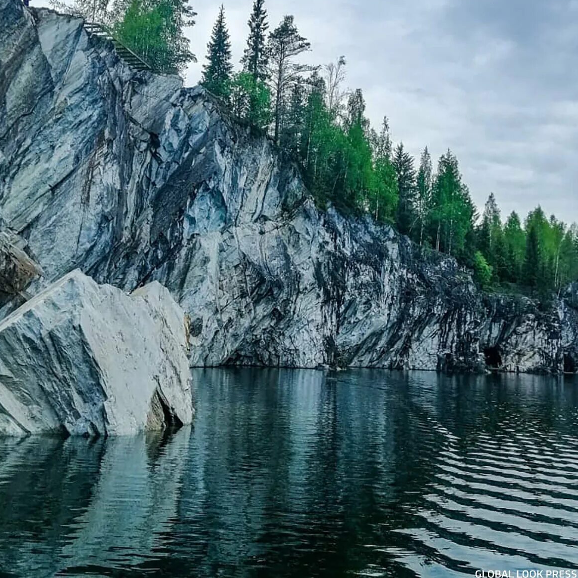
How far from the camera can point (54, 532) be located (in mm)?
14212

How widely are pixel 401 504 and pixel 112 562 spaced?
892 cm

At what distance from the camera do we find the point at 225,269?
7153 centimetres

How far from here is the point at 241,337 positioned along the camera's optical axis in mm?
77376

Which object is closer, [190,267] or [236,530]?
[236,530]

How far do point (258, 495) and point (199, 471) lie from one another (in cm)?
338

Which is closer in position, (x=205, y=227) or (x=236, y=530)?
(x=236, y=530)

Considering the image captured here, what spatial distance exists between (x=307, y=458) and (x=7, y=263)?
26215mm

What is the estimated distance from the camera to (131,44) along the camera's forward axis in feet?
248

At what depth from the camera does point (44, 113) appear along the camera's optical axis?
160 ft

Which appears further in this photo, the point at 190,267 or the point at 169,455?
the point at 190,267

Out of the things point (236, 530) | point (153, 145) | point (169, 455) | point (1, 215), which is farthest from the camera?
point (153, 145)

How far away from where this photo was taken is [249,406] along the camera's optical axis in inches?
1535

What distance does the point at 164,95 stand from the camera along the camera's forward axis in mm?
64021

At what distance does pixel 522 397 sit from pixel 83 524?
50.9 metres

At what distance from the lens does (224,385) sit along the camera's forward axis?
170 feet

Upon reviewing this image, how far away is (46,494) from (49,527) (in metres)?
3.10

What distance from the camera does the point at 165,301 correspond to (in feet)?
111

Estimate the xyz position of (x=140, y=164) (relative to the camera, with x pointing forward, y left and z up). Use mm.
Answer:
(61290, 13681, 11476)

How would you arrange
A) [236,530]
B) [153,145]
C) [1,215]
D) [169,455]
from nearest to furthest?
[236,530], [169,455], [1,215], [153,145]

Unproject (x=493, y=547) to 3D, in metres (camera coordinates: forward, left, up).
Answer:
(15.22, -4.65, -5.90)

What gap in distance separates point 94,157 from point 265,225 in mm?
28324

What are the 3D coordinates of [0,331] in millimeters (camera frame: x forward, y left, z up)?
(24532, 10637, -1579)
